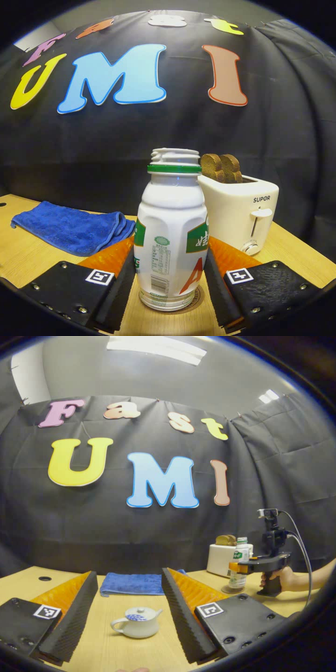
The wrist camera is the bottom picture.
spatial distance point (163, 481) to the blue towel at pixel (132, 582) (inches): 22
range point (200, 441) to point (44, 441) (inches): 41
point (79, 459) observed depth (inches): 27
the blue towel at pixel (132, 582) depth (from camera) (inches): 20
